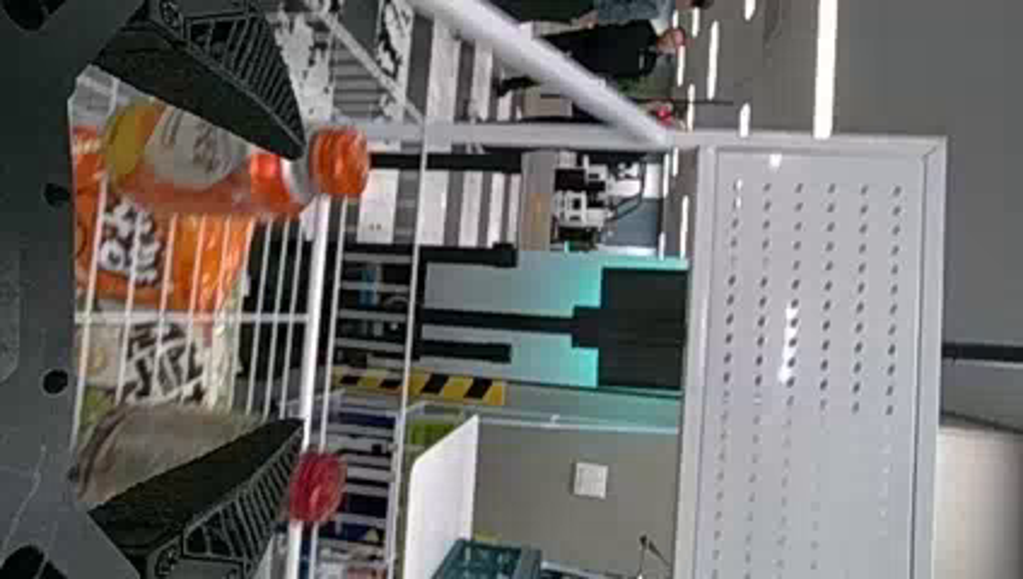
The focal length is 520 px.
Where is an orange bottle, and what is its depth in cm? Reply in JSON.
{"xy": [223, 165], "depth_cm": 26.0}
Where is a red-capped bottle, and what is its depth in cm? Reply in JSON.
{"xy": [314, 488], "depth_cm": 26.6}
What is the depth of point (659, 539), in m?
1.967
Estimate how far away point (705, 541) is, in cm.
42.3
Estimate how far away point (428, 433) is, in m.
1.864
